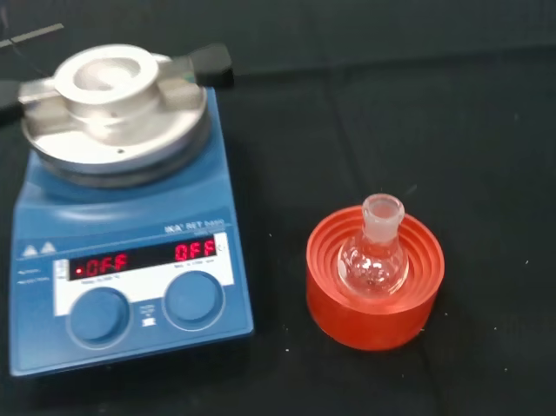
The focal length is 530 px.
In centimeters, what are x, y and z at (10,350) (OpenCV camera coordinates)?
(-17.2, 9.2, 34.5)

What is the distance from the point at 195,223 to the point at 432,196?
0.213m

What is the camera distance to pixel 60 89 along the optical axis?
15.55 inches

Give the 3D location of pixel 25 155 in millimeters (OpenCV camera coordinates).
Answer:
(-243, -51, 519)

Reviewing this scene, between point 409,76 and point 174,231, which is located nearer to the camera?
point 174,231

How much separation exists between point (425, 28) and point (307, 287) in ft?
1.388

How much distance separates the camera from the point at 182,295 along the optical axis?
357 millimetres

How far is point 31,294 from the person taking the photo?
14.16 inches

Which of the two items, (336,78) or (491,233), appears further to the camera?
(336,78)

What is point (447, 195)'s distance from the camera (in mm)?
469

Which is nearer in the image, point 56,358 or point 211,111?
point 56,358

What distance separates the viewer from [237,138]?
529 mm

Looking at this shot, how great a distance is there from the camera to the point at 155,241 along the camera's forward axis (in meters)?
0.380

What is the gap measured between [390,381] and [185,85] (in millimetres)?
268

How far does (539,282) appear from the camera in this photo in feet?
1.329

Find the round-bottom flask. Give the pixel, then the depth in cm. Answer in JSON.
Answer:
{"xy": [374, 256], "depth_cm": 35.1}

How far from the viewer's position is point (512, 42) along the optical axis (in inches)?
24.88

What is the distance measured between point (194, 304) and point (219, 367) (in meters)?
0.049
